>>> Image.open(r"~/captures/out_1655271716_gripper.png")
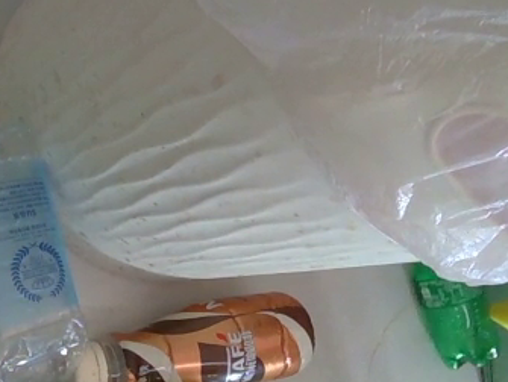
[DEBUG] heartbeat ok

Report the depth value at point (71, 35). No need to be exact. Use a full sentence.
By my estimate, point (71, 35) is 11 inches from the camera.
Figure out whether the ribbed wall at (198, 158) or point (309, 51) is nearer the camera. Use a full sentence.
Between point (309, 51) and the ribbed wall at (198, 158), the one that comes first in depth is point (309, 51).
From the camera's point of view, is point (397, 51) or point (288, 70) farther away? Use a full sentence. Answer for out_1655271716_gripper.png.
For point (288, 70) versus point (397, 51), the deeper object is point (288, 70).
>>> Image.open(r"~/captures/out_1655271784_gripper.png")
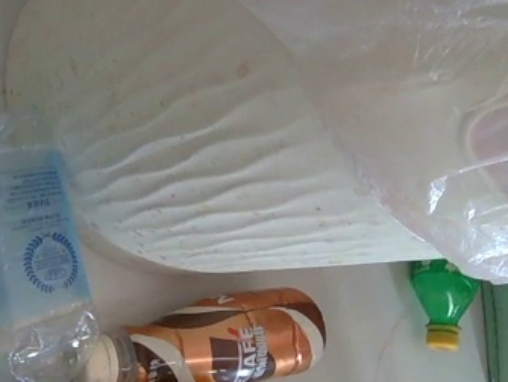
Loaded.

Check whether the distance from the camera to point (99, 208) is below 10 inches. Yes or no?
no
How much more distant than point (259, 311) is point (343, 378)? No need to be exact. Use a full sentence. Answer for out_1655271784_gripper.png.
The distance from the camera to point (343, 378) exceeds that to point (259, 311) by 5 inches.
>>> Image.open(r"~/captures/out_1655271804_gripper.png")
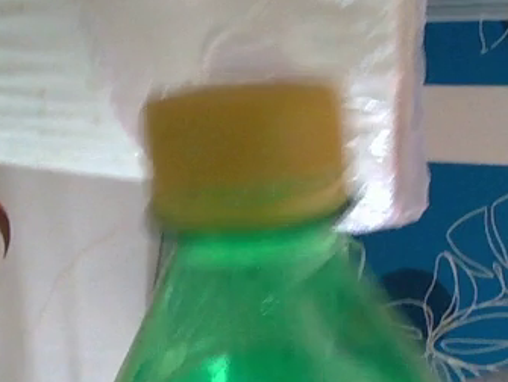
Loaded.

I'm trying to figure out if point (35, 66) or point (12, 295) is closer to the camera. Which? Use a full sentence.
For point (35, 66) versus point (12, 295), closer to the camera is point (35, 66).
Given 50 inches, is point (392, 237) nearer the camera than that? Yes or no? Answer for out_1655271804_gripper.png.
yes
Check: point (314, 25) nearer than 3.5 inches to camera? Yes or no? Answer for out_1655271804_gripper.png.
no
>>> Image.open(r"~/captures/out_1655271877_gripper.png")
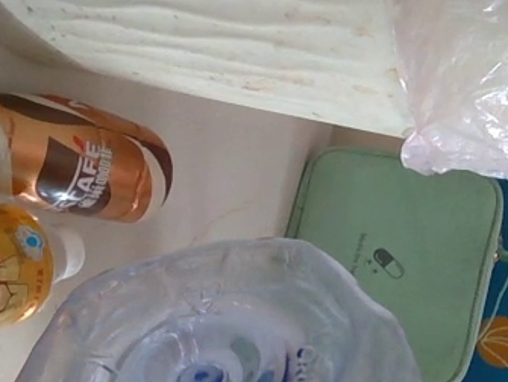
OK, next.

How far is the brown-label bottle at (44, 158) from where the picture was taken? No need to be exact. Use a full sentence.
In camera coordinates, the brown-label bottle at (44, 158) has a depth of 11 inches.
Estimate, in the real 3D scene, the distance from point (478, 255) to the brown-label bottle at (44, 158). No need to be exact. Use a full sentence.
The 3D distance between point (478, 255) and the brown-label bottle at (44, 158) comes to 20 inches.
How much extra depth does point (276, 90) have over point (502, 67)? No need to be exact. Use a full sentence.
Subtracting the depth of point (502, 67) from that of point (276, 90) gives 3 inches.
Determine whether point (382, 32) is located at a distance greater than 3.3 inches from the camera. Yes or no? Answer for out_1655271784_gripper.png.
yes
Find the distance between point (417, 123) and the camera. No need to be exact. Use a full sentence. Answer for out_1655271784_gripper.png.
Point (417, 123) appears at a camera distance of 7 inches.
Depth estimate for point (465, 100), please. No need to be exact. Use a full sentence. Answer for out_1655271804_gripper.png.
The camera is separated from point (465, 100) by 33 inches.
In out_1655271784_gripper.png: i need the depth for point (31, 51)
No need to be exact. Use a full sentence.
The camera is separated from point (31, 51) by 12 inches.
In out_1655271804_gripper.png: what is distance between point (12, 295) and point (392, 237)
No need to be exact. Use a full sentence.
The distance from point (12, 295) to point (392, 237) is 21 inches.
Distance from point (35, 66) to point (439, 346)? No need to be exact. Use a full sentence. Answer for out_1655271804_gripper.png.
The distance separating point (439, 346) and point (35, 66) is roughly 28 inches.
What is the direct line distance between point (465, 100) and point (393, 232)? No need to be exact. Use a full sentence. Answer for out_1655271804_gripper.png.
From point (465, 100) to point (393, 232) it is 8 inches.
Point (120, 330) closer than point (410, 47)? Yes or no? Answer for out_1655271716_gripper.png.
no
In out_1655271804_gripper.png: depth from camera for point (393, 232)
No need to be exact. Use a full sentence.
The depth of point (393, 232) is 32 inches.
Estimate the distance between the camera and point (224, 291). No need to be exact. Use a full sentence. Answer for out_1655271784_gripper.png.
Measured from the camera, point (224, 291) is 17 inches away.
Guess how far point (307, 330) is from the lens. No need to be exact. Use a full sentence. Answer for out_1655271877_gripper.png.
The distance between the lens and point (307, 330) is 3 inches.
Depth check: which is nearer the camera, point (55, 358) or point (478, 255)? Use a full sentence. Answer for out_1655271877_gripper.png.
Between point (55, 358) and point (478, 255), the one closer to the camera is point (55, 358).
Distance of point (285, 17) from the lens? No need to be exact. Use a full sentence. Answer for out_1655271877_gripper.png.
The distance between the lens and point (285, 17) is 7 inches.
